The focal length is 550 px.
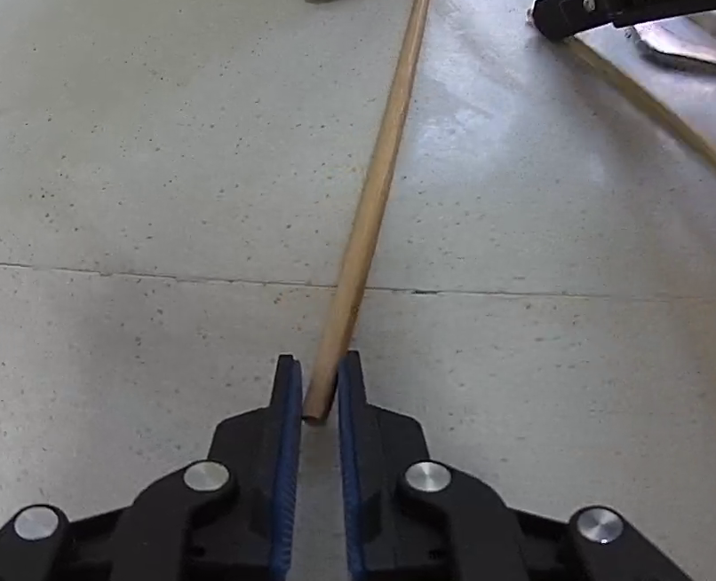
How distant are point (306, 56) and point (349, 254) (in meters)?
0.094

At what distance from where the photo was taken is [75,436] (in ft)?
0.430

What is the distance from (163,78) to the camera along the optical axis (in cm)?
19.3

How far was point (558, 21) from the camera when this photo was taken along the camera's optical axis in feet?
0.633

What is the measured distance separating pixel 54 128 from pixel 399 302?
0.148m

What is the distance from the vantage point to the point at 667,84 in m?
0.195

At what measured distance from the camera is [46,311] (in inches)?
5.81

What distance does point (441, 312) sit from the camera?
149 millimetres

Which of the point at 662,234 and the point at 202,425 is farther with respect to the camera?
the point at 662,234

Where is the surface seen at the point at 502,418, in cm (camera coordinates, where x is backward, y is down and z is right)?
(-13.6, 3.3, 3.7)

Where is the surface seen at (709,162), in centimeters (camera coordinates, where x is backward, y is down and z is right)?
(-17.6, -4.6, 13.7)

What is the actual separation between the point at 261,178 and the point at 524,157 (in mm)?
88

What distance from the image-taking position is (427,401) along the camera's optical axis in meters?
0.138

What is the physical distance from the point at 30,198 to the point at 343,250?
0.373ft

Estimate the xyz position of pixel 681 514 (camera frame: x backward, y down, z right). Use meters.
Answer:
(-0.121, 0.062, 0.088)

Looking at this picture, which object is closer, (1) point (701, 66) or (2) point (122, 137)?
(2) point (122, 137)

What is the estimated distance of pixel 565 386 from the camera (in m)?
0.139

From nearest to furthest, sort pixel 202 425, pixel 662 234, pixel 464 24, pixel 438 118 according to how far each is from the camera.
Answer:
pixel 202 425 → pixel 662 234 → pixel 438 118 → pixel 464 24

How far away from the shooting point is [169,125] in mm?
181

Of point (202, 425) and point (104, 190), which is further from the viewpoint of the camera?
point (104, 190)

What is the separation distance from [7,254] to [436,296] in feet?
0.460

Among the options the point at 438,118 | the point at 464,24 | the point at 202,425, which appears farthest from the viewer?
the point at 464,24

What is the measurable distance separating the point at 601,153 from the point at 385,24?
0.335 feet
